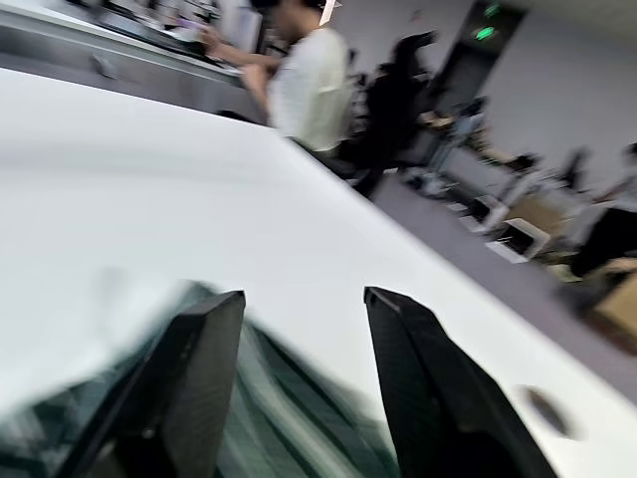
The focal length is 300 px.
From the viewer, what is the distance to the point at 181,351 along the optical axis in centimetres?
6.4

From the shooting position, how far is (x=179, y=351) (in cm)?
6.4

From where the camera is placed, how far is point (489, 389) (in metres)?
0.060

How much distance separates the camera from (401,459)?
70 mm

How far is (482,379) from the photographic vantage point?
6.2 centimetres

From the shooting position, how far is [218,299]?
0.089 metres
